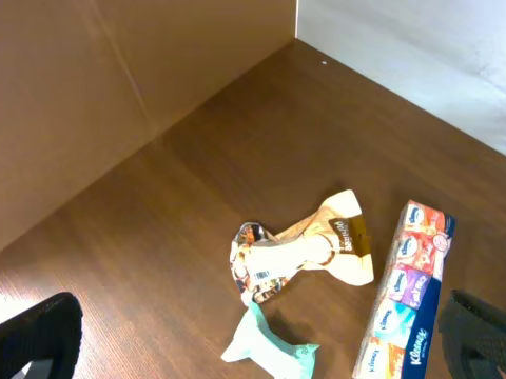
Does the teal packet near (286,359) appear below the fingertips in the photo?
yes
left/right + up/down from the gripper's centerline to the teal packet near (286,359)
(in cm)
right by 1.6cm, then down by 31.0cm
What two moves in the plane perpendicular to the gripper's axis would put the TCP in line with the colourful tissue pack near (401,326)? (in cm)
right by 16.4cm, then down by 27.8cm
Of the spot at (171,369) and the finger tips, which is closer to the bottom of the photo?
the spot at (171,369)
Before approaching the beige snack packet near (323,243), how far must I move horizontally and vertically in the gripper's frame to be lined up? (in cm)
right by 7.4cm, then down by 22.8cm
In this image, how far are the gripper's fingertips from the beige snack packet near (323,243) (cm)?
about 43.1cm
